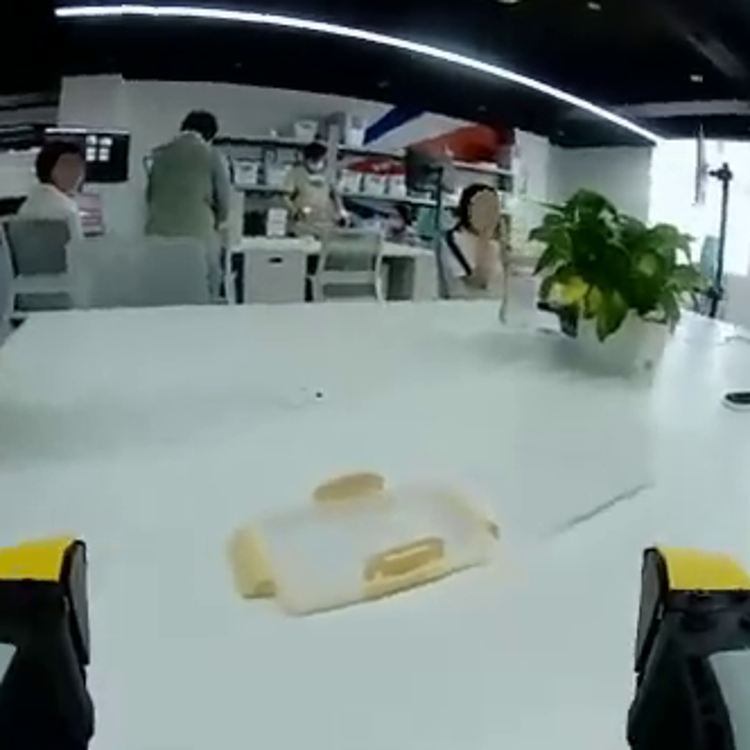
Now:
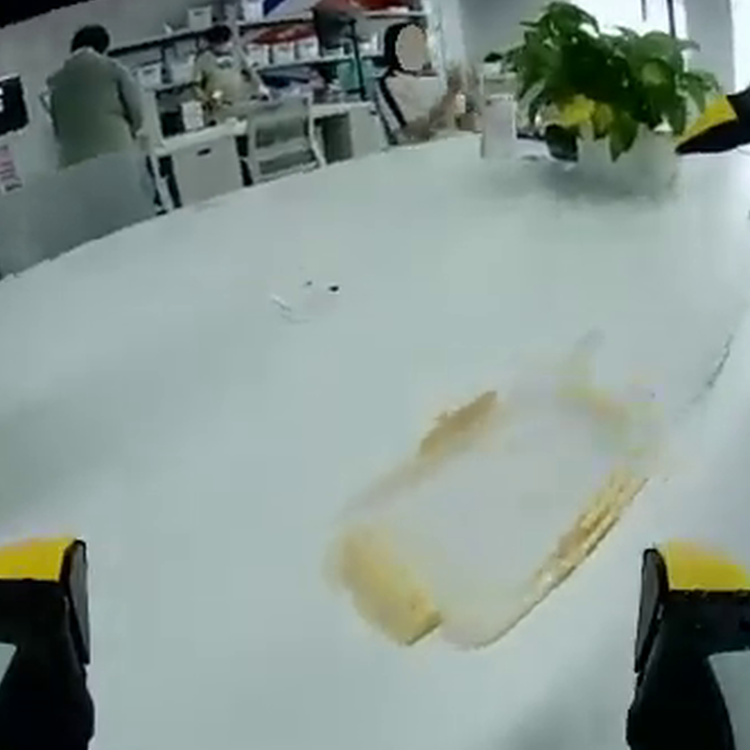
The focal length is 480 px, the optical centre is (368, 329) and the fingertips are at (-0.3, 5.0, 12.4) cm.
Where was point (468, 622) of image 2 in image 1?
[293, 599]
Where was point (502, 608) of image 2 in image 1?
[320, 600]
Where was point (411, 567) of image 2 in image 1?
[269, 559]
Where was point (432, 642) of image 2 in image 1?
[264, 602]
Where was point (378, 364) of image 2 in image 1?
[326, 450]
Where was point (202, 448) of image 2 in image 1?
[182, 466]
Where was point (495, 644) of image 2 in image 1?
[306, 618]
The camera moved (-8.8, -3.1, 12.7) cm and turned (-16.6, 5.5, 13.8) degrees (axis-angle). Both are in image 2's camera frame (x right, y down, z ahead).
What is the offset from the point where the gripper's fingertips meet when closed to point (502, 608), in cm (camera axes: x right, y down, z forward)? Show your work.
Same point in image 1: (320, 600)
Lens distortion: too large to triangulate
Depth ≈ 18.8 cm
Right of the camera ≈ 6.2 cm
Down from the camera ≈ 12.9 cm
From the fingertips = (right, down, depth) - fingertips = (6.2, 12.9, 18.8) - (-0.3, 5.0, 12.4) = (6.5, 7.9, 6.4) cm
Would the fingertips close on that exact spot? no
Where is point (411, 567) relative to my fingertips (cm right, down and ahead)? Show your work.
Same point in image 1: (269, 559)
Lens distortion: noticeable, but triangulation still works here
With the camera's turn undone = (269, 559) rotated by (16.6, -5.5, -13.8) degrees = (270, 429)
Disparity in x = 270 - 411 = -141 px
Pixels from centre = 270 - 368 = -98 px
Depth = (focal length * move right - pixels from centre * move ahead) / disparity = (480 * (-8.8) - (-98) * 12.7) / (-141) = (-4224 - (-1244.6)) / (-141) = -2979.4 / (-141) = 21.1 cm
Right of the camera ≈ 2.1 cm
Down from the camera ≈ 11.5 cm
From the fingertips = (right, down, depth) - fingertips = (2.1, 11.5, 21.1) - (-0.3, 5.0, 12.4) = (2.4, 6.5, 8.7) cm
Would the fingertips close on that exact spot? no
